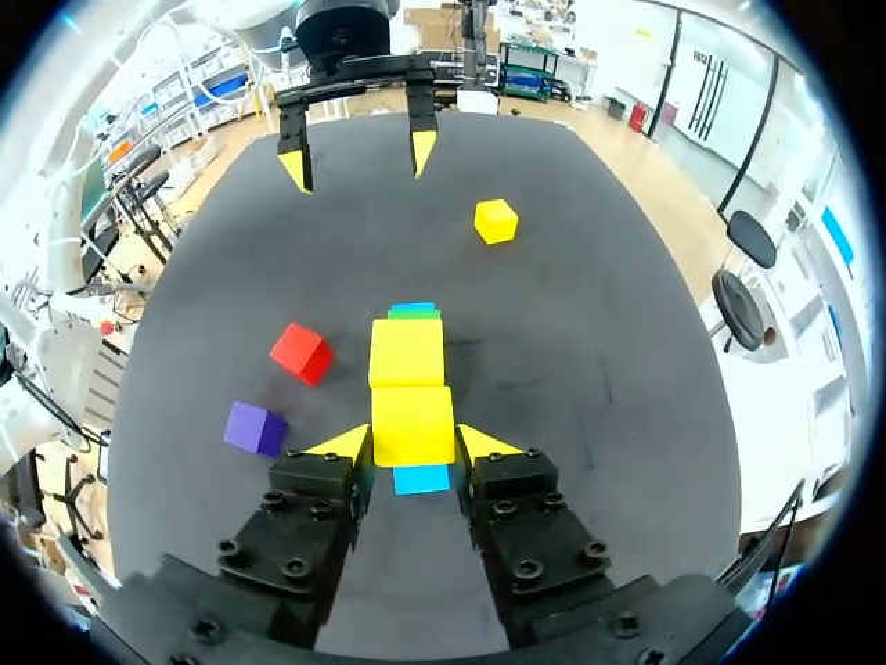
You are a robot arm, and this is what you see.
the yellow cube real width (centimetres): 3
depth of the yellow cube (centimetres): 10
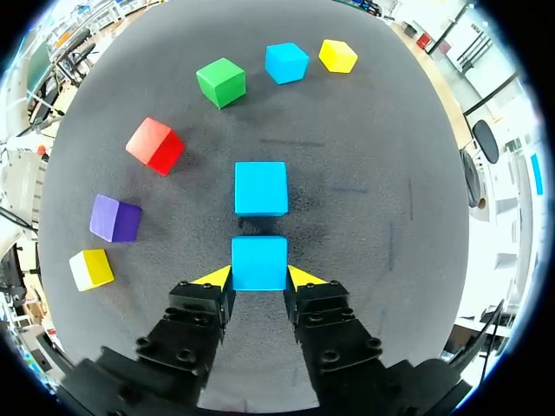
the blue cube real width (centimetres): 3
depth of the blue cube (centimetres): 9
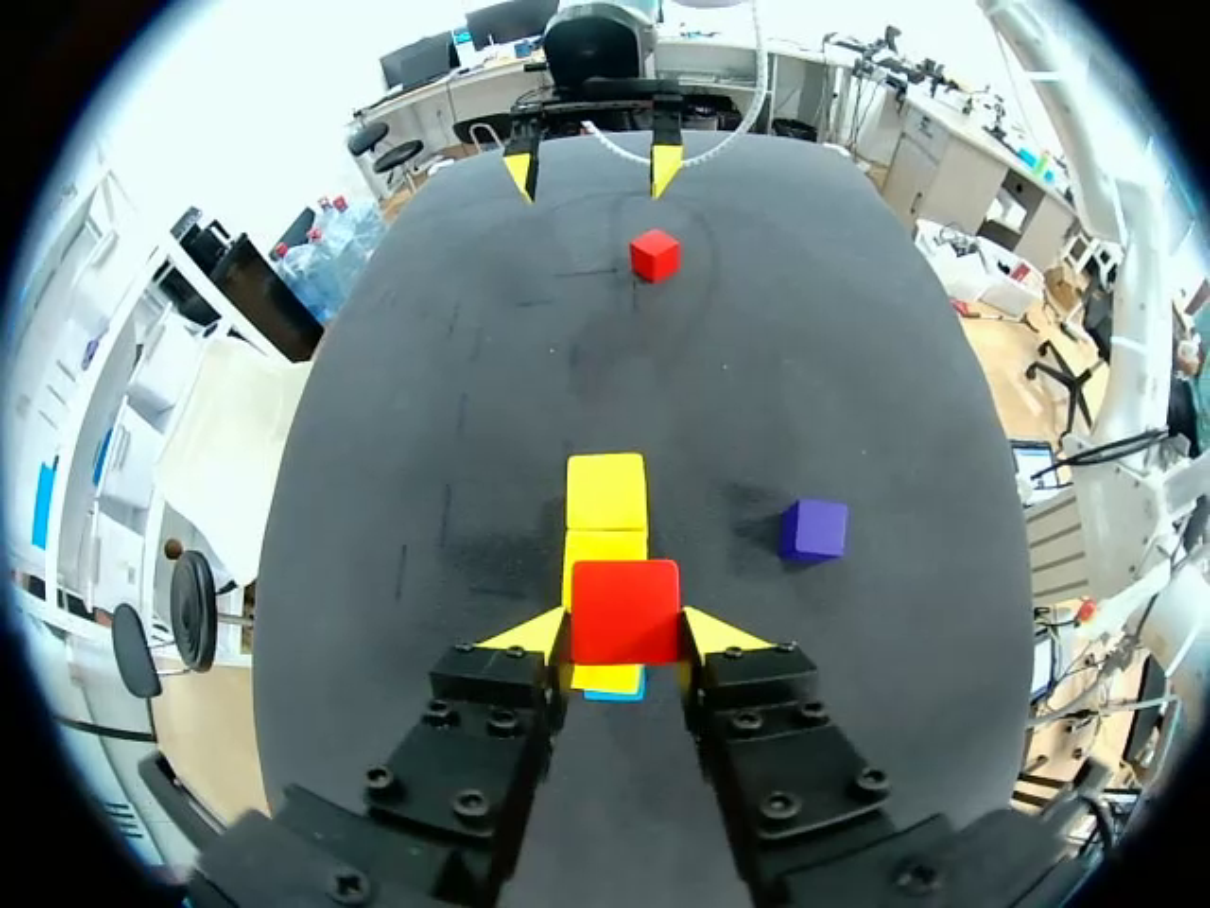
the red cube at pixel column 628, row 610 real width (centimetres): 3
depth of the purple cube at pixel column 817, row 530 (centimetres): 20
